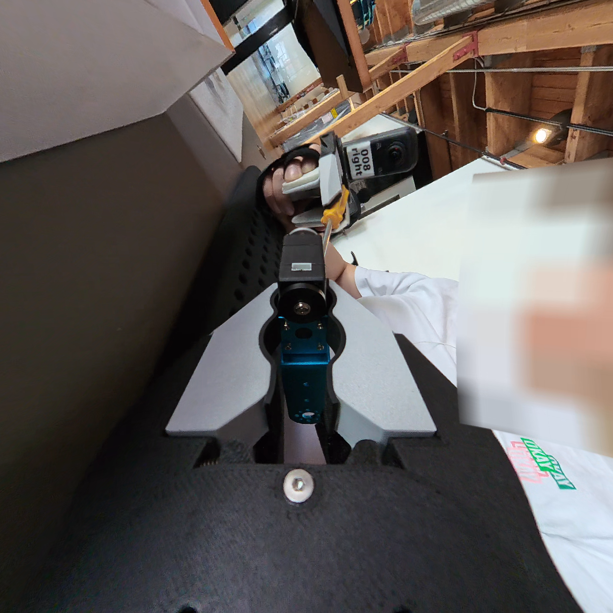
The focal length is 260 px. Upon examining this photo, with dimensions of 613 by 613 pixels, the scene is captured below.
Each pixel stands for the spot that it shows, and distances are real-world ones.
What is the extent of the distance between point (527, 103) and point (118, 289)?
4861 mm

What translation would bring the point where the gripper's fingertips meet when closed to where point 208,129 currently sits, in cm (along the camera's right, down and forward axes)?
(-13.0, -22.0, 18.8)

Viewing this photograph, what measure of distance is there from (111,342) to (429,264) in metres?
3.319

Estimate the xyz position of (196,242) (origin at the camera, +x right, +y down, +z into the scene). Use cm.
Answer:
(-9.0, -5.2, 20.9)

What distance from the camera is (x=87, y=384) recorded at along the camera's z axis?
0.332 ft

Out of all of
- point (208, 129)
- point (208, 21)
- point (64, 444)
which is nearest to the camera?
point (64, 444)

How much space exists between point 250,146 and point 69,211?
46.8cm

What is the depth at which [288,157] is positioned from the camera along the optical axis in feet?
0.863

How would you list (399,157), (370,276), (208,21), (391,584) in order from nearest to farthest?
(391,584)
(208,21)
(399,157)
(370,276)

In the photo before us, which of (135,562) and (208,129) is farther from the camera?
(208,129)

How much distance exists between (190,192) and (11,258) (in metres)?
0.159

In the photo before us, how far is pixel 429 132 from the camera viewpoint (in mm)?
4846

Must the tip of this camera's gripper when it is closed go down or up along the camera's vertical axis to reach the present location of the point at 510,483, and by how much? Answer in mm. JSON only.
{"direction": "down", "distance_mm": 51}

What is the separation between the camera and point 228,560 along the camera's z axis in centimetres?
4.1

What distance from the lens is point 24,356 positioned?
8.8 centimetres

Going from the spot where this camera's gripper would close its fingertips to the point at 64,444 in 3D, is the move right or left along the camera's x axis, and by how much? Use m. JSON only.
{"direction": "left", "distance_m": 0.082}

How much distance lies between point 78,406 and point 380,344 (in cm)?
11.4

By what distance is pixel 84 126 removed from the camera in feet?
0.444

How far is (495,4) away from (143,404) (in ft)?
15.449

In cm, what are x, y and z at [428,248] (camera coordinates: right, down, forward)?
(150.6, -71.1, 317.1)

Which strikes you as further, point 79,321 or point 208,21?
point 208,21

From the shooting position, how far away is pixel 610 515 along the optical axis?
0.762 feet

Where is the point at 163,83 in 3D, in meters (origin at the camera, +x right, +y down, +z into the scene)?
(-0.095, -0.149, 0.172)

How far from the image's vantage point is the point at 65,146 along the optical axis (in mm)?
137

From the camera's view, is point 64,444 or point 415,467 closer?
point 415,467

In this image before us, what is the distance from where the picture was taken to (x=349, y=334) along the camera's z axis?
0.094 metres

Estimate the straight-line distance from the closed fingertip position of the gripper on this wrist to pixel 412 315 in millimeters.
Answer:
288
